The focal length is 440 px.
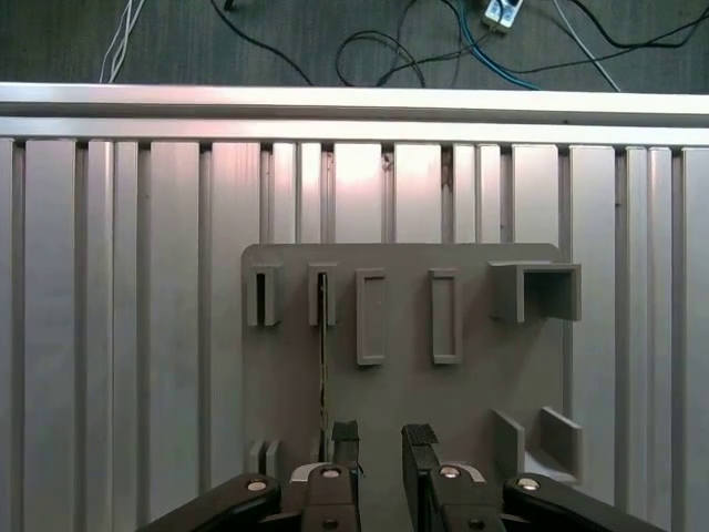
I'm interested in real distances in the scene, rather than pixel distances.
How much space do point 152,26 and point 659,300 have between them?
1267 millimetres

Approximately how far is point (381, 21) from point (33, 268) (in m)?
1.099

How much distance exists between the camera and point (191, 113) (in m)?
0.288

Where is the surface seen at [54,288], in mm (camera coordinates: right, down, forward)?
(-192, 10, 280)

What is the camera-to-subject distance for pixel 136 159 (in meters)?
0.284

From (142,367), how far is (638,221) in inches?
13.56

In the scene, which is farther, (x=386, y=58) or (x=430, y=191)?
(x=386, y=58)

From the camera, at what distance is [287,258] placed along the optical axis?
0.278 m

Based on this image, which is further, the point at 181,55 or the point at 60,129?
the point at 181,55

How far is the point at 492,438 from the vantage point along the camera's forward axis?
0.923 feet

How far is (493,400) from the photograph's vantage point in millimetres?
282

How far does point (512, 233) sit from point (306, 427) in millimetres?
185

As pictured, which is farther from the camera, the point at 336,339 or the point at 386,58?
the point at 386,58

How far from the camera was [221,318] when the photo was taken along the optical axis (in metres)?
0.283

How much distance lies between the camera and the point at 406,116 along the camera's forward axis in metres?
0.293

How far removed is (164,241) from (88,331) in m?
0.076

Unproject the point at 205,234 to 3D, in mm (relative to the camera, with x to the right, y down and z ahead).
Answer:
(-96, -25, 287)

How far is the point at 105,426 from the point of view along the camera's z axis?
0.280m

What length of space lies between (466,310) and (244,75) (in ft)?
3.424

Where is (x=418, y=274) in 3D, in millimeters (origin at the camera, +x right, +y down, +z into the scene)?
(42, 1, 280)

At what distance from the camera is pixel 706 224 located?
0.972 feet
